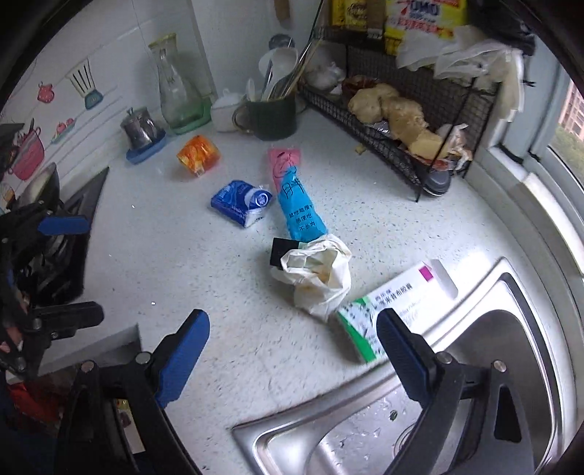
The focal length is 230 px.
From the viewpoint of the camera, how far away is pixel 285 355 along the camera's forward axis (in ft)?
0.66

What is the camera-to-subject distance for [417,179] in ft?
0.86

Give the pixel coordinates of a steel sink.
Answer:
(487, 335)

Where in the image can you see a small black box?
(283, 252)

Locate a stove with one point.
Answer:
(62, 238)

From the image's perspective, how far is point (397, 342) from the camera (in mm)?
83

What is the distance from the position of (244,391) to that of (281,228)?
19.3 centimetres

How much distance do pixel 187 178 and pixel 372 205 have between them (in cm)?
30.8

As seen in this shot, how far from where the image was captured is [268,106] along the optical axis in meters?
0.32

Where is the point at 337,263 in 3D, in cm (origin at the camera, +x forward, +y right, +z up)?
(18.5, 3.8, -1.2)

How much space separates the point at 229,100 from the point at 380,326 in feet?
1.49

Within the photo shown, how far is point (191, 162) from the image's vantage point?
0.976ft

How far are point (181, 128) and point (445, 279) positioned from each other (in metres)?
0.58

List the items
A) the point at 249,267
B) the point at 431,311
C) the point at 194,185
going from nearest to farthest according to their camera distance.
the point at 431,311 → the point at 249,267 → the point at 194,185

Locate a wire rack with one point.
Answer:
(394, 121)

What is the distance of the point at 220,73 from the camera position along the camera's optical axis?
352 mm

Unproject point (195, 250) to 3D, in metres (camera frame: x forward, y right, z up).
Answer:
(0.272, -0.127, -0.001)

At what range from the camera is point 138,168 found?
39.9 cm

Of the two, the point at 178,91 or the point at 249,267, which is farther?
the point at 178,91

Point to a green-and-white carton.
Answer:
[394,311]

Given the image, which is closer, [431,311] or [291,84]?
[431,311]

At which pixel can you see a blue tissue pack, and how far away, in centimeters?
[241,203], 26.5 centimeters

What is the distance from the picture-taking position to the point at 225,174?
1.117ft
